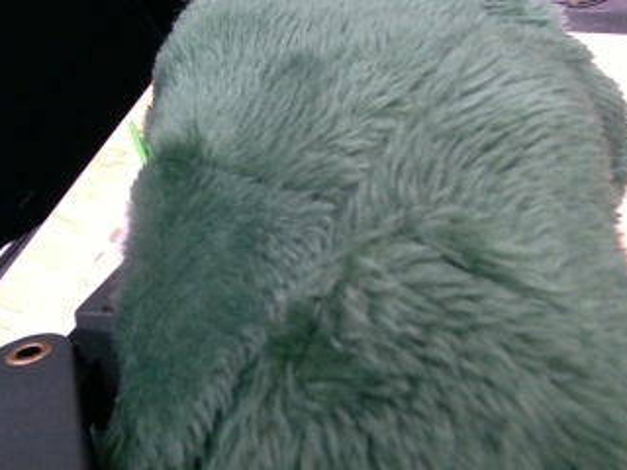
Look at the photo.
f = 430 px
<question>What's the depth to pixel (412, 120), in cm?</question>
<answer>7 cm.</answer>
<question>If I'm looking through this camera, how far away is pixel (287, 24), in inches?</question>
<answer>About 3 in from the camera.</answer>
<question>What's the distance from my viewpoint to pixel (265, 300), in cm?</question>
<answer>Close to 6 cm.</answer>
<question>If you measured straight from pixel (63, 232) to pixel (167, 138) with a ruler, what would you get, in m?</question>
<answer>My estimate is 0.30 m.</answer>
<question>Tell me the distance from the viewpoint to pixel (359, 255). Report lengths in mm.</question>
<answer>I'd say 62 mm.</answer>
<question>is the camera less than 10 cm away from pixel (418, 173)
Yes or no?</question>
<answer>yes</answer>
